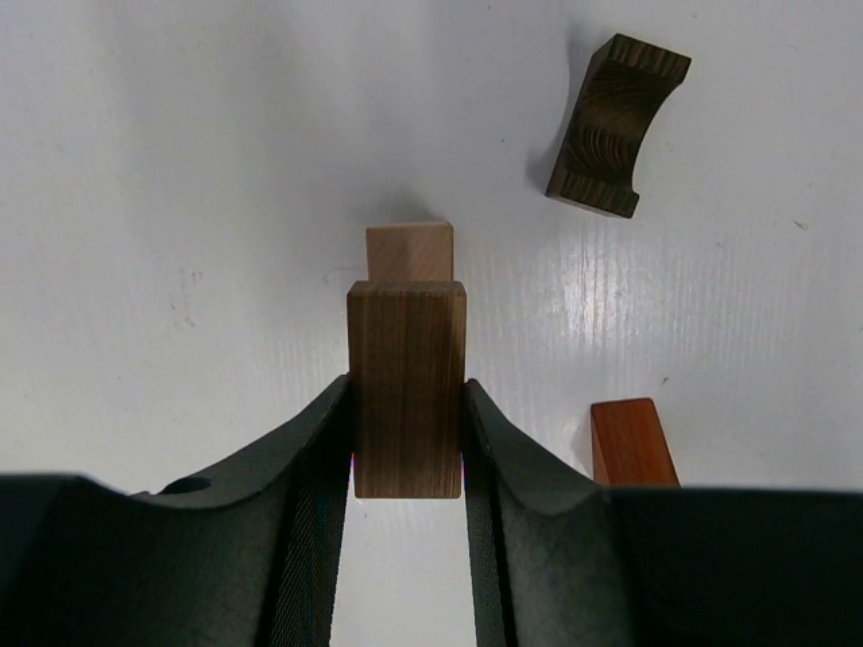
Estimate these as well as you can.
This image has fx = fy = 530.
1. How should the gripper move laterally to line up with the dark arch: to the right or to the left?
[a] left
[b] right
b
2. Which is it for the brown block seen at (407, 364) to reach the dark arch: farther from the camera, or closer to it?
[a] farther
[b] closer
a
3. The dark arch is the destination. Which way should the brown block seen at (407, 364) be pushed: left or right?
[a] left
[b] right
b
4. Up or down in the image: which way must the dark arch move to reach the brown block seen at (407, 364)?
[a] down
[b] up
a
